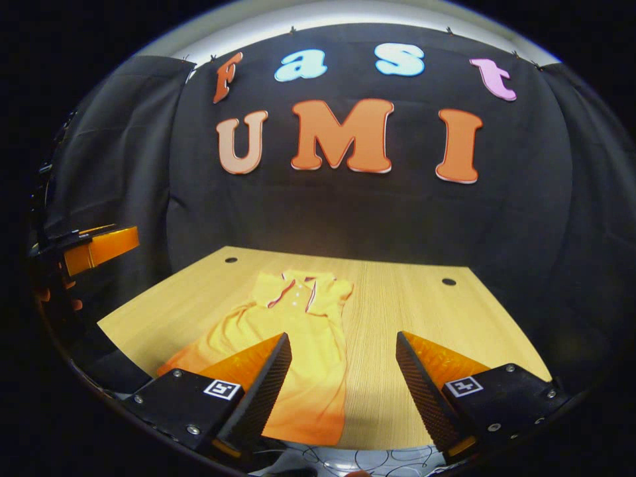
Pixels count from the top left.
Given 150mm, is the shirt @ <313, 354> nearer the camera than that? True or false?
False
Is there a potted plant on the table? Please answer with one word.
No
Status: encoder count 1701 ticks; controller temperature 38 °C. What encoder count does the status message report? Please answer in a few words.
1701 ticks
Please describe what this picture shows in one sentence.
A fisheye view shows a gripper with two fingers above a light wooden table on which a yellow and orange garment is laid out, with a black curtain behind it bearing letters that spell "Fast UMI".
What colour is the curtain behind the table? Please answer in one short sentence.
The curtain is black.
